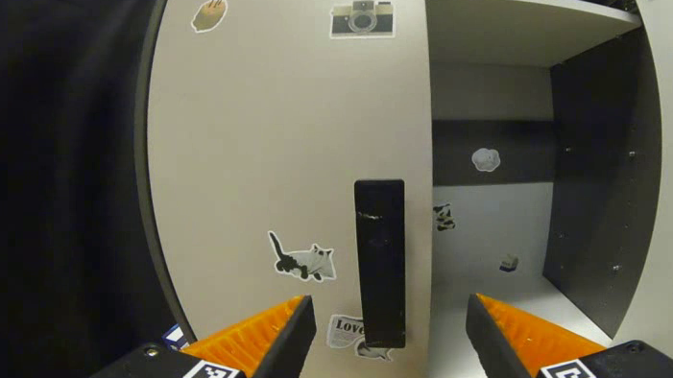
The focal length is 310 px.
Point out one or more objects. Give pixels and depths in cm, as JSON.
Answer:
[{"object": "black vertical handle", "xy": [380, 264], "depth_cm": 18.5}, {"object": "pale floor panel", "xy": [449, 361], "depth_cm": 31.8}, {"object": "shelf", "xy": [516, 13], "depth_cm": 22.5}]

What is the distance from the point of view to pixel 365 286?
0.628 feet

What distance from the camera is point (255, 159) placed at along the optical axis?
23.0cm

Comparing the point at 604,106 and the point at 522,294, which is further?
the point at 522,294

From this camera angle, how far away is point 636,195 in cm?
22.1

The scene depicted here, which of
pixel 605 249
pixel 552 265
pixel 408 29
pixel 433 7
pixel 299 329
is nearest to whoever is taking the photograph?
pixel 299 329

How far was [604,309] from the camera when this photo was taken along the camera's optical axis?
264 mm

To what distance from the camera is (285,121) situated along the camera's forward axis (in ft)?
0.721

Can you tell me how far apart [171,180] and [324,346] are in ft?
0.722

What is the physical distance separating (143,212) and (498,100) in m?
0.553

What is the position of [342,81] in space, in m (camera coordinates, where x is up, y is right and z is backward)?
(0.086, 0.002, -0.205)

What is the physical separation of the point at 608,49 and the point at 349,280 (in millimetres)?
424

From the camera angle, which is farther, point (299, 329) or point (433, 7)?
point (433, 7)

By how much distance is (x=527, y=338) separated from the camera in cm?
9.0

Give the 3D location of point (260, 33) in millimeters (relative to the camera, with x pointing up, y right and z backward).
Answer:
(139, -67, -213)

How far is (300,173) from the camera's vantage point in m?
0.224

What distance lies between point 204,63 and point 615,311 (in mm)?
551

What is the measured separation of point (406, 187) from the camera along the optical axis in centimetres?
20.8
